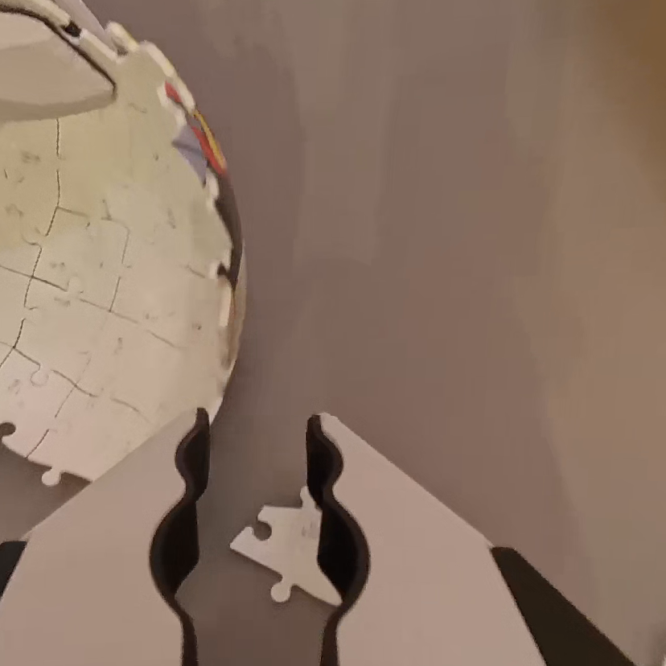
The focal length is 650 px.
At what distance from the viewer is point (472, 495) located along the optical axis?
0.571 ft

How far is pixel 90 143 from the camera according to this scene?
0.650 ft

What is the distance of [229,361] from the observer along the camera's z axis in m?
0.16

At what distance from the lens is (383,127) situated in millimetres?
231

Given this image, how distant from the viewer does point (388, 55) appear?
0.24 metres
